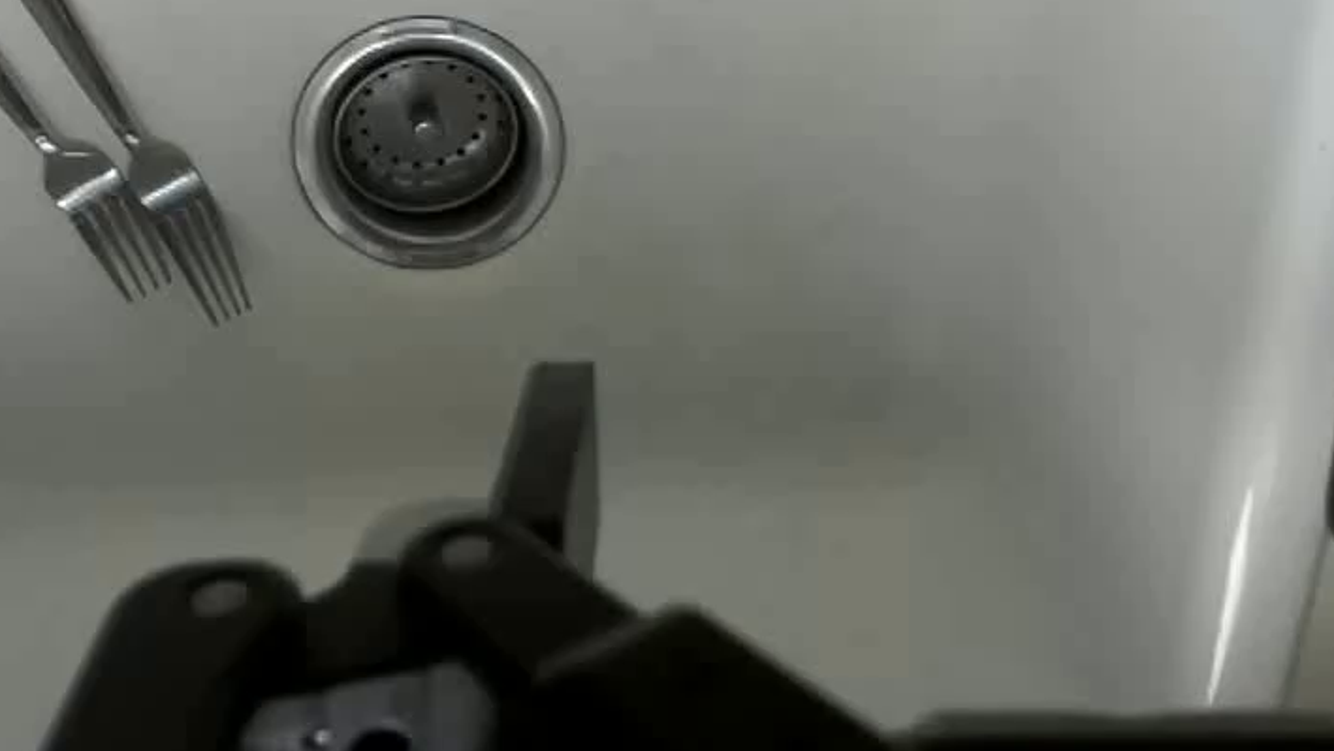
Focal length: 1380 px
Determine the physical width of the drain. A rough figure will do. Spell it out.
One hundred thirteen millimetres

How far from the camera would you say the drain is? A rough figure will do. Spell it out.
Five hundred ninety-five millimetres

